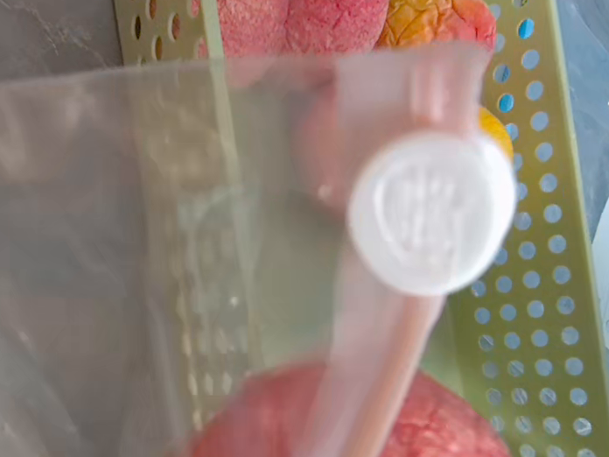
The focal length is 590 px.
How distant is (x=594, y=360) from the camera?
310 millimetres

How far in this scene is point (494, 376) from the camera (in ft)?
1.140

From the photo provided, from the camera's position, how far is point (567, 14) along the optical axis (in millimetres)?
528

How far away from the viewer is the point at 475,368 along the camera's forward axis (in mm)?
357

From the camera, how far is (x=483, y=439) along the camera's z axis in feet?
0.331

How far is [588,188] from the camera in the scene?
512 mm

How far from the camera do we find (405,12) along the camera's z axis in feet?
1.038

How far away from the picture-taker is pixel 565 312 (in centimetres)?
32.1
